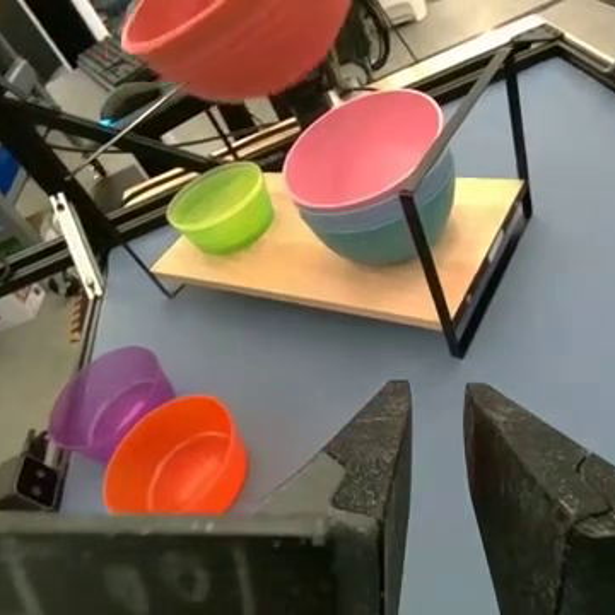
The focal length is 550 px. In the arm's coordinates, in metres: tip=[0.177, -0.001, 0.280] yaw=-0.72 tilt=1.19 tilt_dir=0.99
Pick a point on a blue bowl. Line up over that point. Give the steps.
Blue bowl: at (380, 234)
Spot straight below the gripper: below the image
Error right in the image ≈ -0.076 m
Error up in the image ≈ 0.305 m
Image right, in the arm's axes = (cos(yaw), sin(yaw)) = (cos(-0.72), sin(-0.72)) = (0.752, -0.659)
Image up, in the arm's axes = (-sin(yaw), cos(yaw)) = (0.659, 0.752)
Move = error right · image right + error up · image up = -0.076 · (0.752, -0.659) + 0.305 · (0.659, 0.752) = (0.144, 0.279) m
New position = tip + move = (0.177, -0.001) + (0.144, 0.279) = (0.321, 0.278) m
Length of the move = √(0.144² + 0.279²) = 0.314 m
Lined up already (within 0.02 m)? 0.314 ≥ 0.02, so no
